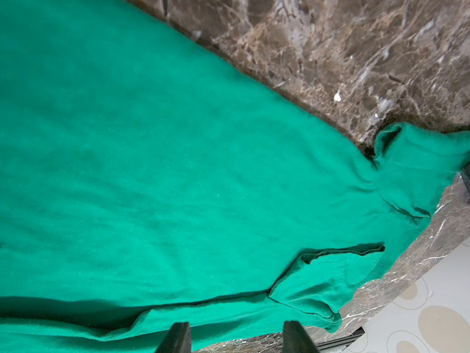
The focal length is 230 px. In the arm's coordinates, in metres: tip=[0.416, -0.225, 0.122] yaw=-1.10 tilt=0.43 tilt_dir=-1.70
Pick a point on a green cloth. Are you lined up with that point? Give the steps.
Green cloth: pixel (128, 196)
Spot straight below the gripper: (186, 185)
Offset right in the image ≈ -0.039 m
Offset up in the image ≈ 0.001 m
Image right, in the arm's axes = (cos(yaw), sin(yaw)) = (cos(-1.10), sin(-1.10)) = (0.454, -0.891)
Image up, in the arm's axes = (-sin(yaw), cos(yaw)) = (0.891, 0.454)
Move = offset right × image right + offset up × image up = -0.039 × (0.454, -0.891) + 0.001 × (0.891, 0.454) = (-0.017, 0.035) m
New position = tip + move = (0.416, -0.225) + (-0.017, 0.035) = (0.399, -0.190) m
Distance to move = √((-0.017)² + 0.035²) = 0.039 m
Lined up (within 0.02 m)? 0.039 ≥ 0.02, so no
